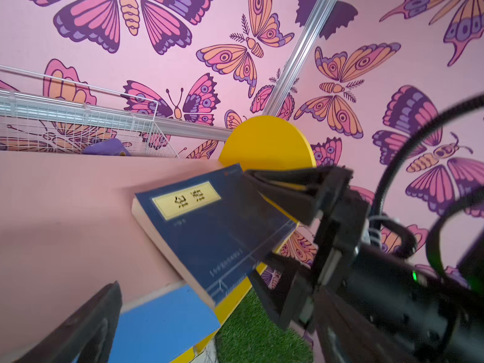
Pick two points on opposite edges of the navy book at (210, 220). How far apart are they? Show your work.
Physical size ≈ 12.9 cm
Opposite edges: (175, 183), (254, 267)
Apparent size = sqrt((254 - 175)^2 + (267 - 183)^2) = 115 px
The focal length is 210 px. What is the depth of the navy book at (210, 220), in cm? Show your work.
Depth = focal length * physical size / apparent size = 210 * 12.9 / 115 = 23.6 cm
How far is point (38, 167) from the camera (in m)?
0.226
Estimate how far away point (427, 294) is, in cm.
13.1
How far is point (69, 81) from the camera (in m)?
0.375
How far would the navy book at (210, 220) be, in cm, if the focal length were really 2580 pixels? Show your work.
Depth = focal length * physical size / apparent size = 2580 * 12.9 / 115 = 289.4 cm
